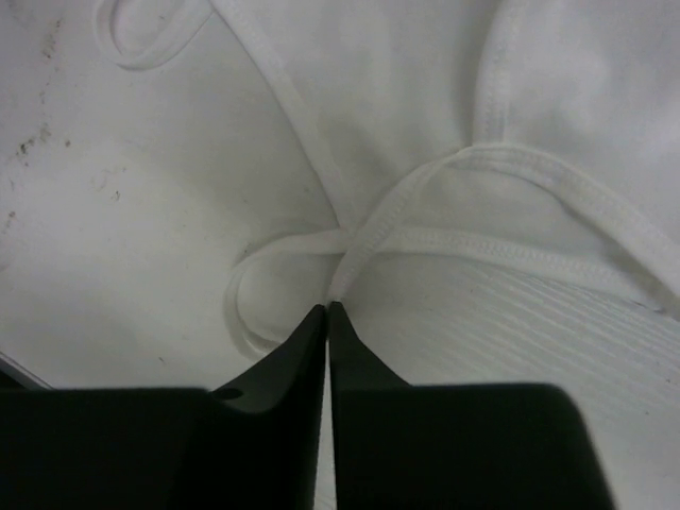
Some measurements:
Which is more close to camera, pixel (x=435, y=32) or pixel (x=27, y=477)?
Pixel (x=27, y=477) is the nearer one.

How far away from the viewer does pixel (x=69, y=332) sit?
Depth: 20.1 centimetres.

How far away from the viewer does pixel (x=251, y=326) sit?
Around 16.5 centimetres.

